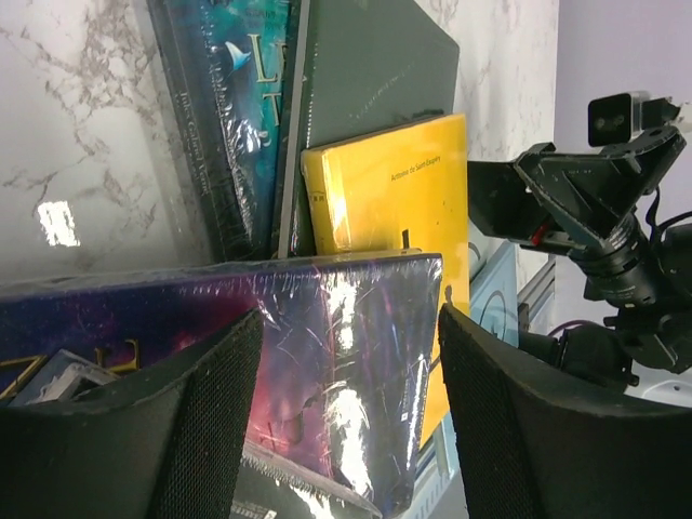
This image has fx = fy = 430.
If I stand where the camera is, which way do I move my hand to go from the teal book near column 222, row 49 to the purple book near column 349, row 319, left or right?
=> Right
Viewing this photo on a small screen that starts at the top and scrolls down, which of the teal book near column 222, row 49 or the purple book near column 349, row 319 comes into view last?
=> The purple book
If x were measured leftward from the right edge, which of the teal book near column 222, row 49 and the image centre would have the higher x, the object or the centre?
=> The object
